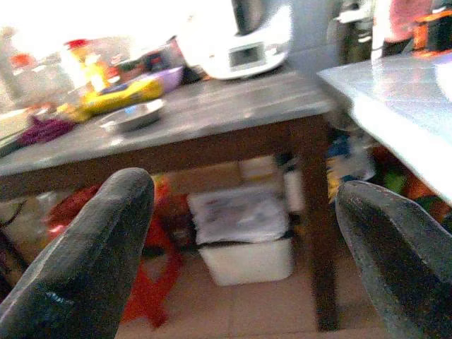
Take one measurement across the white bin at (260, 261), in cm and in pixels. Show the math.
Actual size: about 29.9 cm
Edge pixels: (207, 266), (292, 258)
Apparent size = sqrt((292 - 207)^2 + (266 - 258)^2) = 85 px
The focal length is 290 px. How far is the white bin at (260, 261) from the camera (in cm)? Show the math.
Distance from the camera = focal length * actual size / apparent size = 290 * 29.9 / 85 = 102.0 cm
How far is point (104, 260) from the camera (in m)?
0.063
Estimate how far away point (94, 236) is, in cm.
6.3
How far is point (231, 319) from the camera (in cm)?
93.3
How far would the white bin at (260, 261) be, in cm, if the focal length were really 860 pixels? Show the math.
Distance from the camera = focal length * actual size / apparent size = 860 * 29.9 / 85 = 302.5 cm
